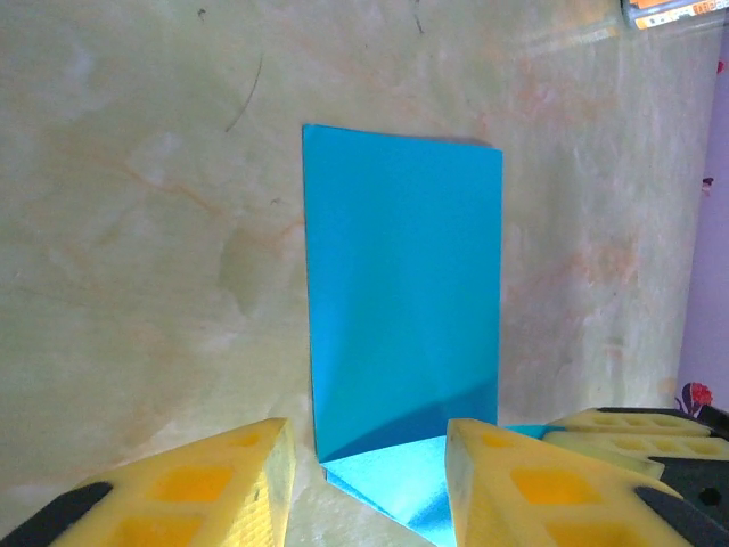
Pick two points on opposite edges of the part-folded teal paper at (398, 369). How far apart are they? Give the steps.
Actual span ≈ 13.4 cm
Opposite edges: (396, 520), (403, 137)
Apparent span = √((403 - 396)² + (520 - 137)²) = 383 px
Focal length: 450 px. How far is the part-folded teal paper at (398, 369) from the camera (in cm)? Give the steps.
Depth = focal length · actual span / apparent span = 450 · 13.4 / 383 = 15.7 cm
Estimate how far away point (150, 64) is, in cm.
9.0
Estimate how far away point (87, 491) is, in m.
0.063
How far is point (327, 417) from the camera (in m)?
0.133
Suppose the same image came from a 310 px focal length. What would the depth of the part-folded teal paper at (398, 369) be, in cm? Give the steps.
Depth = focal length · actual span / apparent span = 310 · 13.4 / 383 = 10.8 cm
